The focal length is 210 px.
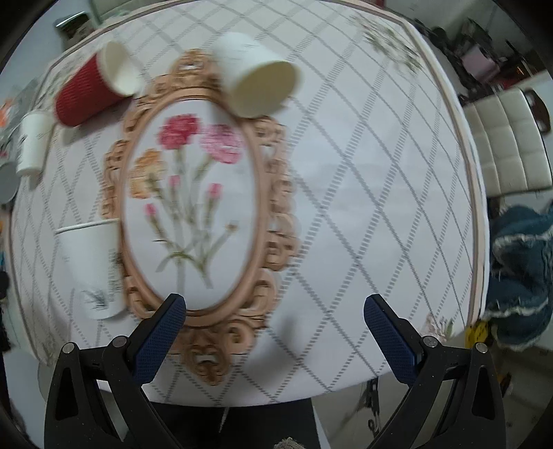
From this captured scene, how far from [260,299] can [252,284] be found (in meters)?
0.018

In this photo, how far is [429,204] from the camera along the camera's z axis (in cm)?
22.1

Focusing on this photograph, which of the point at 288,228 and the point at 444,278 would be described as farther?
the point at 444,278

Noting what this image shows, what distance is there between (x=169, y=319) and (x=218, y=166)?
0.150 meters

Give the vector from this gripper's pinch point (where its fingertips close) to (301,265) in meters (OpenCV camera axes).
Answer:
(0.024, -0.007, 0.073)

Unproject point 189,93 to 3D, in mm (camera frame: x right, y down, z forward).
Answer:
(-97, -161, 189)

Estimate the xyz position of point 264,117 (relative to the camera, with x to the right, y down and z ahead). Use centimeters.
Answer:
(-1.1, -12.2, 19.8)

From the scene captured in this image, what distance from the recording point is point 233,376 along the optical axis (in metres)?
0.195

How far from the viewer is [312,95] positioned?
204 mm

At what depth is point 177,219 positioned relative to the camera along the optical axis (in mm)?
190

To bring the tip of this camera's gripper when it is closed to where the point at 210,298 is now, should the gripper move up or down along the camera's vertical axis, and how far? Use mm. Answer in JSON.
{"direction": "down", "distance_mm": 26}

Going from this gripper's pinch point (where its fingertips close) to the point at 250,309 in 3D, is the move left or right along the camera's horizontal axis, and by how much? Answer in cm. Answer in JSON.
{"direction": "left", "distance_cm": 2.5}

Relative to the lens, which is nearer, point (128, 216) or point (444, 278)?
point (128, 216)

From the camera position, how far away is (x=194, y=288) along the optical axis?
19.2cm

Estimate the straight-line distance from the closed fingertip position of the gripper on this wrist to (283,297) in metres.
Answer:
0.076

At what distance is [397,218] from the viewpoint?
21.4cm

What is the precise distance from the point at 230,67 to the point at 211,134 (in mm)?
73

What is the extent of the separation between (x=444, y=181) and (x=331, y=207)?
194mm

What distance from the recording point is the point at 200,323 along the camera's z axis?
0.193m

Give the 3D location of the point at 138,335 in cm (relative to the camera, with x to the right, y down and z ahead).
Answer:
(-5.7, 4.2, 6.8)

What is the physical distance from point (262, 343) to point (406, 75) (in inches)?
17.13

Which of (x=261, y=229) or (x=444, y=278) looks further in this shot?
(x=444, y=278)

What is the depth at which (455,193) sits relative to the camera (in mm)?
228

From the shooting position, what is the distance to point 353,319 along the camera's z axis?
209 mm

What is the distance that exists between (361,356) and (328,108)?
0.293 m
